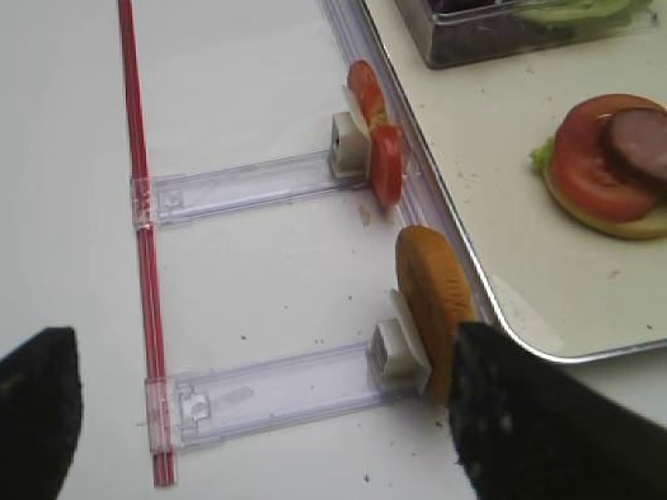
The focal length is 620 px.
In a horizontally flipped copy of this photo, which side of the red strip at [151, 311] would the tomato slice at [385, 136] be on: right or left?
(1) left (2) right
1
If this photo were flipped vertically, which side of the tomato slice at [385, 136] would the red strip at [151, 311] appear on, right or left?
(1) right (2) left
2
